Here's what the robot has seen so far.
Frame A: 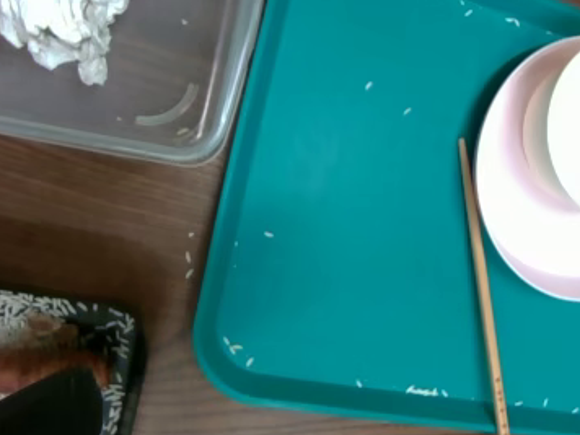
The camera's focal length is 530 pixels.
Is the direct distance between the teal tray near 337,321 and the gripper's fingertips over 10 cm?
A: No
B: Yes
B
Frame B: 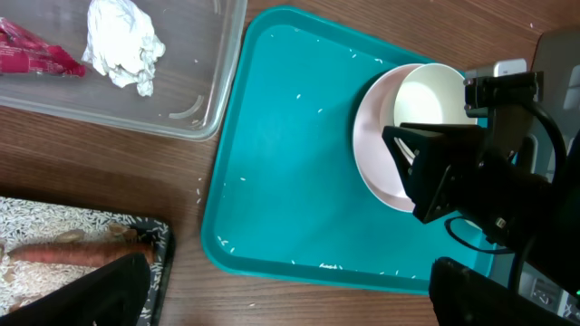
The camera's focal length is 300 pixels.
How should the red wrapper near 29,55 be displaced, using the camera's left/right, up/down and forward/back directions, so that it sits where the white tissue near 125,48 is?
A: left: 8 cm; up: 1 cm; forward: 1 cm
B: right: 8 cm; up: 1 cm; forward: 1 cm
B
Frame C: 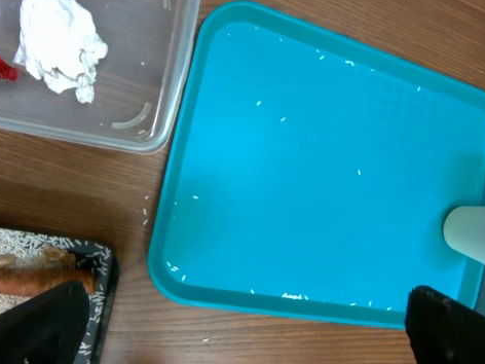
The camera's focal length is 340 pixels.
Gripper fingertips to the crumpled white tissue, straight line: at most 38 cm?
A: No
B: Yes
B
